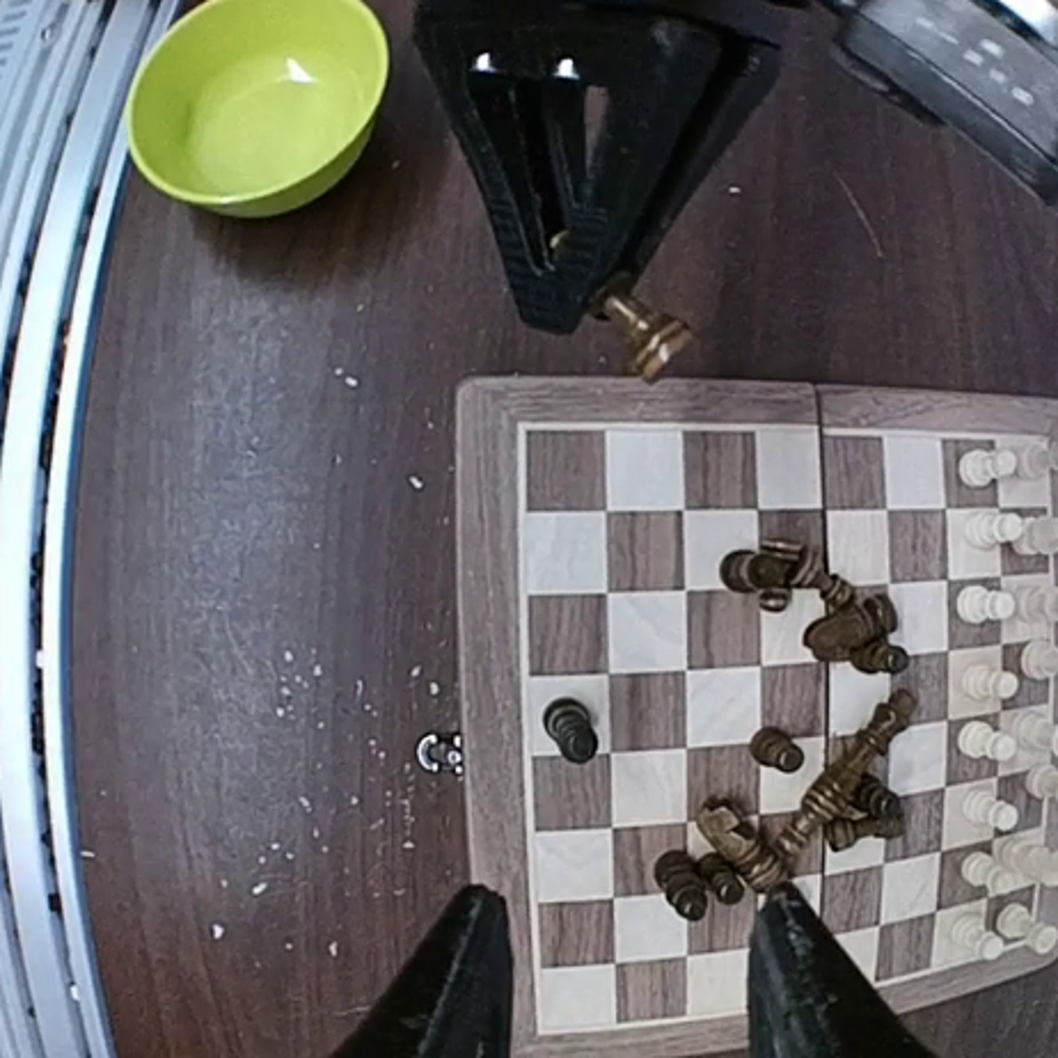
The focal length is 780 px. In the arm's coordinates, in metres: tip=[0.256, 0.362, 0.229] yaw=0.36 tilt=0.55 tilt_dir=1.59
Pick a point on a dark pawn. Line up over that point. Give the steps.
Dark pawn: pixel (566, 715)
Going straight down, the gripper lands at: (521, 702)
Gap right in the image ~ 0.015 m
Gap up in the image ~ -0.003 m
Image right, in the arm's axes = (cos(yaw), sin(yaw)) = (cos(0.36), sin(0.36)) = (0.936, 0.352)
Image up, in the arm's axes = (-sin(yaw), cos(yaw)) = (-0.352, 0.936)
Move = gap right * image right + gap up * image up = 0.015 * (0.936, 0.352) + (-0.003) * (-0.352, 0.936) = (0.015, 0.002) m
Target = tip + move = (0.256, 0.362) + (0.015, 0.002) = (0.271, 0.364) m
Length of the move = sqrt(0.015**2 + 0.002**2) = 0.015 m
Lined up already (within 0.02 m)? 0.015 < 0.02, so yes
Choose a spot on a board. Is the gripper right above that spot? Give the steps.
Board: pixel (608, 495)
Going straight down, the gripper lands at: (521, 702)
Gap right in the image ~ 0.033 m
Gap up in the image ~ 0.077 m
Image right, in the arm's axes = (cos(yaw), sin(yaw)) = (cos(0.36), sin(0.36)) = (0.936, 0.352)
Image up, in the arm's axes = (-sin(yaw), cos(yaw)) = (-0.352, 0.936)
Move = gap right * image right + gap up * image up = 0.033 * (0.936, 0.352) + 0.077 * (-0.352, 0.936) = (0.004, 0.084) m
Target = tip + move = (0.256, 0.362) + (0.004, 0.084) = (0.260, 0.446) m
Length of the move = sqrt(0.004**2 + 0.084**2) = 0.084 m
Lined up (within 0.02 m)? 0.084 >= 0.02, so no
